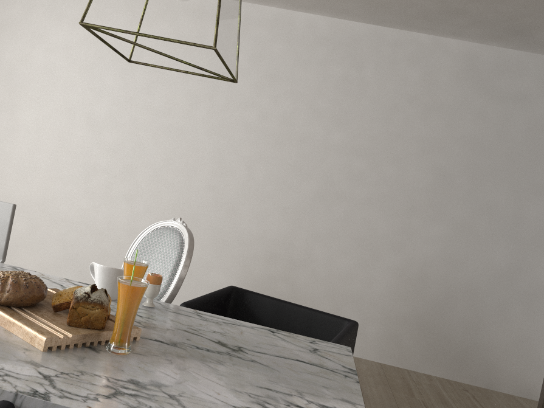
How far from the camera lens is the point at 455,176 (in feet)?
12.6

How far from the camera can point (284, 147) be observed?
13.0 ft

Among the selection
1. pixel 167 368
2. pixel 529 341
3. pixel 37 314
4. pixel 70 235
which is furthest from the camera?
pixel 70 235

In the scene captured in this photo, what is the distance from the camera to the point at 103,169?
13.4 ft

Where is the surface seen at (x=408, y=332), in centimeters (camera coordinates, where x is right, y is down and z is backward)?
(97, 92, -387)

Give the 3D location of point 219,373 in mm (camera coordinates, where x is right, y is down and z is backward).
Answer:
(-118, 377, -1204)

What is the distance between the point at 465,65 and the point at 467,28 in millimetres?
306

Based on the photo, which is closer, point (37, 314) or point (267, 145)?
point (37, 314)

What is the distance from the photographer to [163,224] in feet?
7.26

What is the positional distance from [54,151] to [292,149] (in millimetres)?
1830

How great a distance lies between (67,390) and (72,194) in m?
3.38

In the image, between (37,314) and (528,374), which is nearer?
(37,314)

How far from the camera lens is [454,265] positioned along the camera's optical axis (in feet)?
12.6

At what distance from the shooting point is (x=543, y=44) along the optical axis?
3.62 meters

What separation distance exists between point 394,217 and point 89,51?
2.61 metres

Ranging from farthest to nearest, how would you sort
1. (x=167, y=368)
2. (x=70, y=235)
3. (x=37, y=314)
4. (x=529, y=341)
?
(x=70, y=235), (x=529, y=341), (x=37, y=314), (x=167, y=368)

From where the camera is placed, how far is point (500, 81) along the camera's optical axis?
12.6 ft

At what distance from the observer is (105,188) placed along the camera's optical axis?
4.07 meters

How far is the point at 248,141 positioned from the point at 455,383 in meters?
2.24

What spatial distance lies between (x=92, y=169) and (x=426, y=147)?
97.8 inches

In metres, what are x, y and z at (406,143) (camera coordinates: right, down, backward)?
(0.97, -0.44, -3.88)

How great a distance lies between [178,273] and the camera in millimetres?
2023
